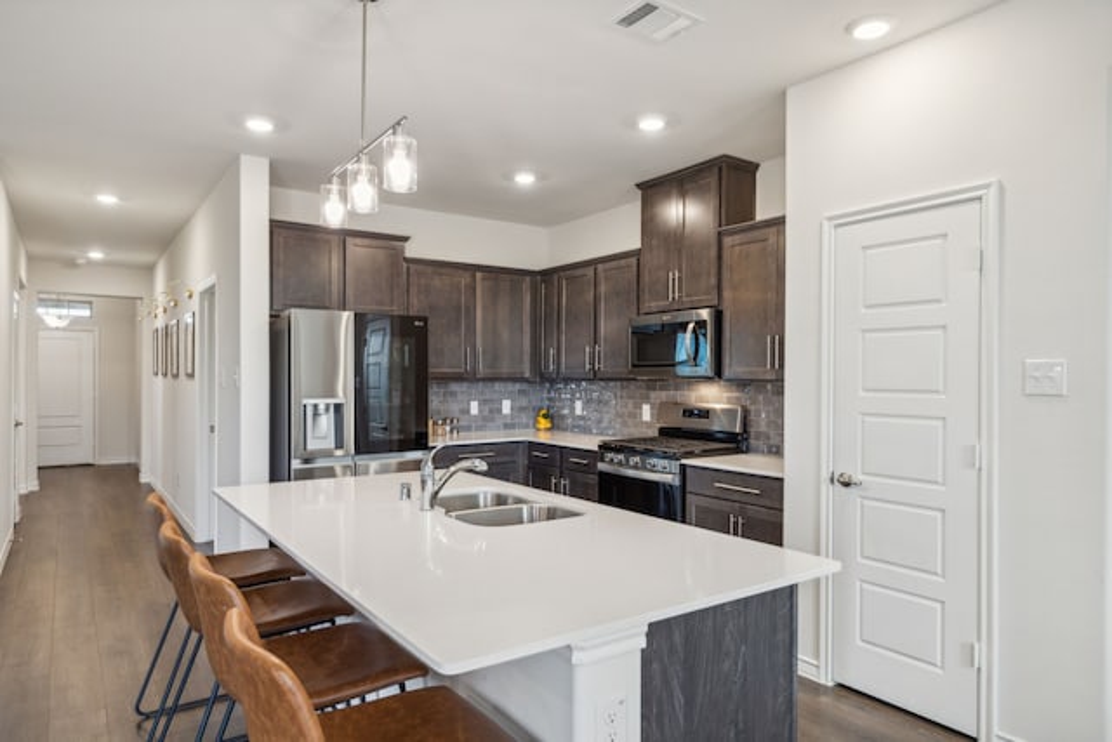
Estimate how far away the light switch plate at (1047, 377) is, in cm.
235.0
